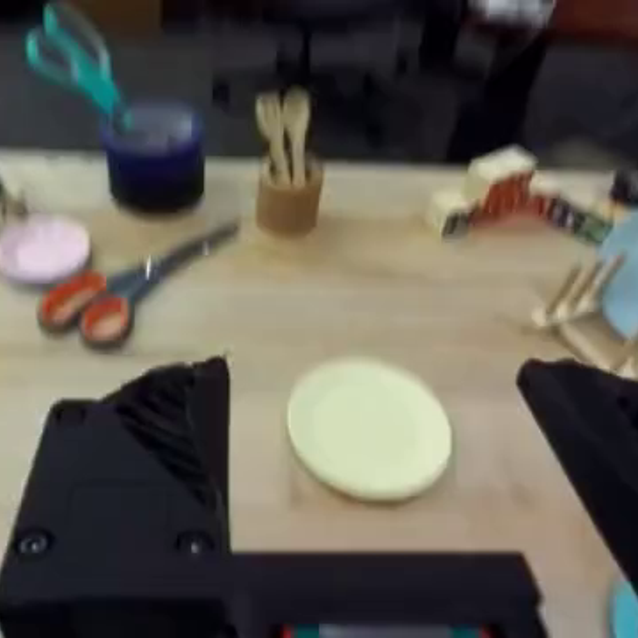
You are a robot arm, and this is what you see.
[request] The cream-yellow plate located at (369,426) width?
[reply] Just about 115 millimeters.
[request] Find the distance between the pink dish located at (43,248) and the camera.
[reply] The depth is 572 millimeters.
[request] How far apart, point to point, are the pink dish located at (43,248) and the cream-yellow plate located at (369,426)?
[reply] About 319 millimeters, straight-line.
